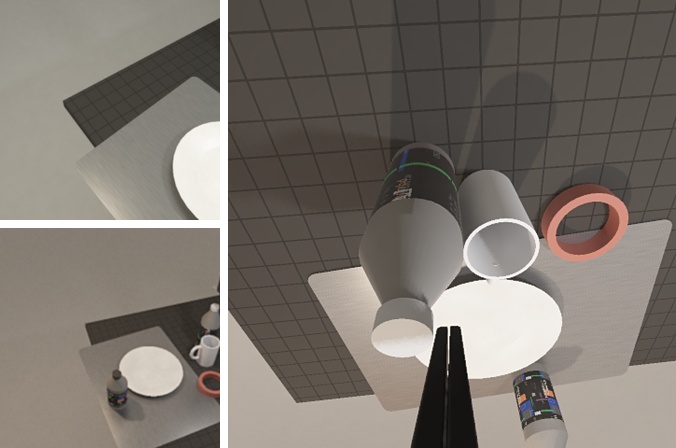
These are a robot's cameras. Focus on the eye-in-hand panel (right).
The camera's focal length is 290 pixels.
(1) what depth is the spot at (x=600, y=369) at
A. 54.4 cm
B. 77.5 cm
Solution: A
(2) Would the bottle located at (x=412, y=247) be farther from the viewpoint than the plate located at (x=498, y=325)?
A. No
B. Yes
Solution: A
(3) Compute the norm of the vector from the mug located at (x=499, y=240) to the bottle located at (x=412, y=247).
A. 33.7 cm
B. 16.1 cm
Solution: B
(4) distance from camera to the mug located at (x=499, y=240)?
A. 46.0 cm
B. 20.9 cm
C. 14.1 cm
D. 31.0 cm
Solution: D
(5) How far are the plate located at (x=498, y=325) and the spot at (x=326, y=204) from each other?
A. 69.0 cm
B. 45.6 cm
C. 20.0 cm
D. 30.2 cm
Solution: D
